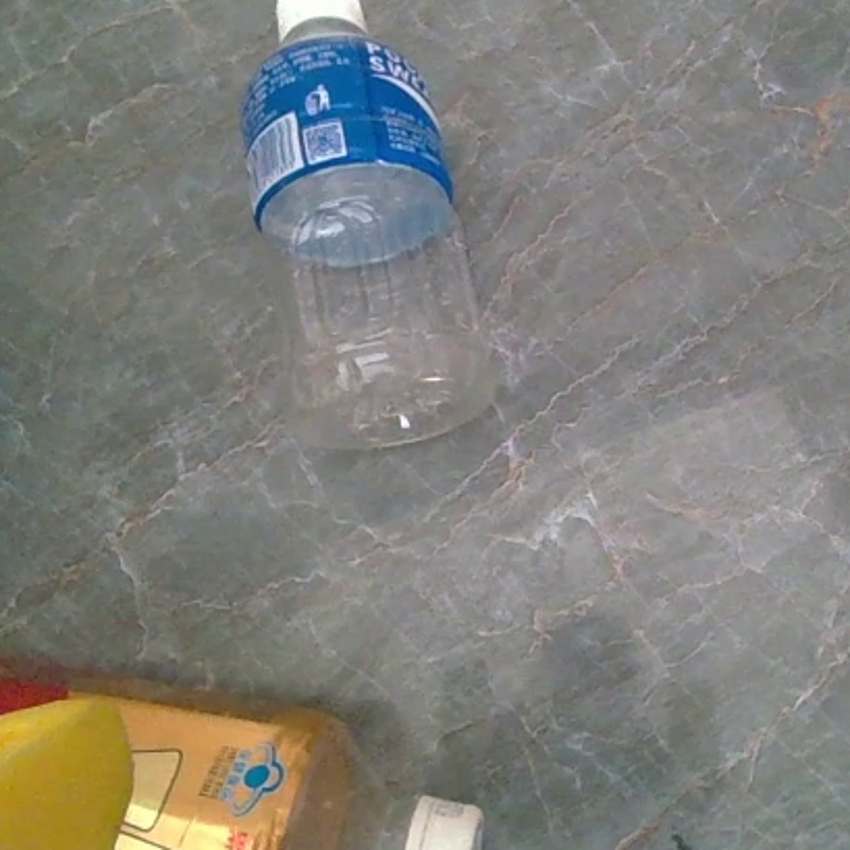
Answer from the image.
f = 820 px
**In the wrist camera image, does the blue-labelled bottle at pixel (364, 256) need to be moved right or left to be at the orange-labelled bottle at pixel (208, 807)?**
left

**Looking at this image, if the gripper moves 4 cm forward, will the fingertips travel beyond the orange-labelled bottle at pixel (208, 807)? (yes/no)**
no

**Up or down: where is the orange-labelled bottle at pixel (208, 807) in the image relative to the blue-labelled bottle at pixel (364, 256)?**
down

